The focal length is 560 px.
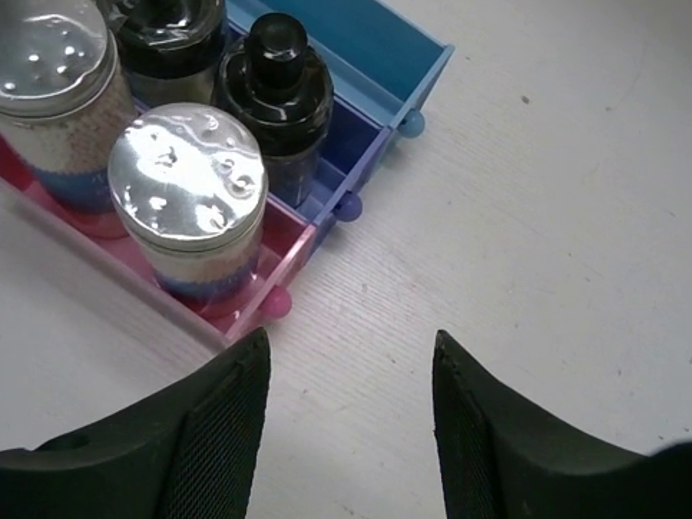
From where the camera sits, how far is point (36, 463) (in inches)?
2.49

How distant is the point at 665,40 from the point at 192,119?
45.0 centimetres

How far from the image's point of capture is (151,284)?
0.286 meters

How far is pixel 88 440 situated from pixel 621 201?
432 mm

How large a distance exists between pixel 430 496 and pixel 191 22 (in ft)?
0.972

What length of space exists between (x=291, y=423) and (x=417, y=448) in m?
0.080

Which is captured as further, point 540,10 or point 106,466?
point 540,10

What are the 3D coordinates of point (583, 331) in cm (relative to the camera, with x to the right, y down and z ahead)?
(16.9, 5.1, 38.7)

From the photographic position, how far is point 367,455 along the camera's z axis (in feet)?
1.116

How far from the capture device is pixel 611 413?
372 mm

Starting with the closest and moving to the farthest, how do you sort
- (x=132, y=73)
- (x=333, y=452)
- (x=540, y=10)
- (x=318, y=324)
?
(x=132, y=73) → (x=333, y=452) → (x=318, y=324) → (x=540, y=10)

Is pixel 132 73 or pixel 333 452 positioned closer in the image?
pixel 132 73

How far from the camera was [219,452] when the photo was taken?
4.02 inches

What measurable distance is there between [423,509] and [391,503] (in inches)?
0.79

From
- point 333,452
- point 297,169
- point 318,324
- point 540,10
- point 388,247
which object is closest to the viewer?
point 297,169

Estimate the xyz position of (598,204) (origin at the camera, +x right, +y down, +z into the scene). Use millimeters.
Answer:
(193, -42, 420)

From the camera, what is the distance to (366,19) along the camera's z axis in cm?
37.1

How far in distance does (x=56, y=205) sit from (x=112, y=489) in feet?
0.878

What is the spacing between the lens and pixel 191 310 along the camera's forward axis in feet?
0.976

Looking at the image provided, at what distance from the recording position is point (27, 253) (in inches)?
13.58

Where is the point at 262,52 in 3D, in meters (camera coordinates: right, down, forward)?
(-0.036, -0.089, 0.247)

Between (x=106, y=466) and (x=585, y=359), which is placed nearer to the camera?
(x=106, y=466)

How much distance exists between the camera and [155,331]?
1.125 feet
